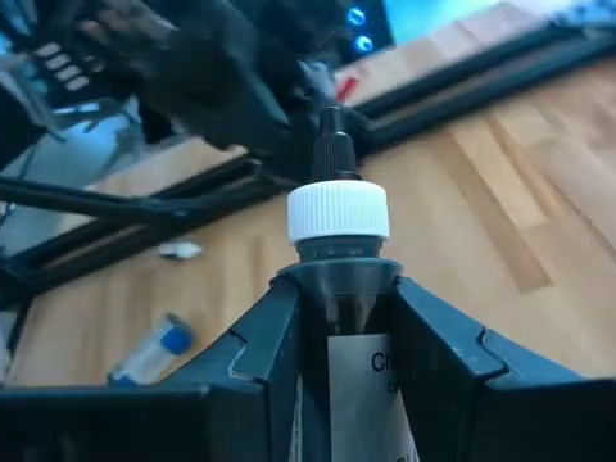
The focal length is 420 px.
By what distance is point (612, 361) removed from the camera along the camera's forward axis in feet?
0.829

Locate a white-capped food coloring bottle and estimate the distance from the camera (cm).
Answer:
(340, 225), 9.9 cm

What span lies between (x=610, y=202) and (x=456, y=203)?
0.113m

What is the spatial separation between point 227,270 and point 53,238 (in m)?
0.292

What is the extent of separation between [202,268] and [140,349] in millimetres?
107

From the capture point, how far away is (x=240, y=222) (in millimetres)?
464

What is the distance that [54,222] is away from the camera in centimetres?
58.7

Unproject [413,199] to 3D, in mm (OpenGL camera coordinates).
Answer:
(98, 29, -386)

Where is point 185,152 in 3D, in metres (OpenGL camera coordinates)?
(-0.165, 0.107, -0.566)

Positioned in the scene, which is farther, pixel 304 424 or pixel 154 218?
pixel 154 218

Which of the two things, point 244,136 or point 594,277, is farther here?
point 594,277

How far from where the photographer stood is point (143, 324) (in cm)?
43.2

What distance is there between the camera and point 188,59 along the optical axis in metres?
0.191

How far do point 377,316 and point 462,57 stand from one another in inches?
17.26

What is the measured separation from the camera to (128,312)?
45.1 cm

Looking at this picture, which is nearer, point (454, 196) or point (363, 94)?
point (454, 196)

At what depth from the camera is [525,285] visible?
30.0 centimetres

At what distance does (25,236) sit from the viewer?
1.888ft
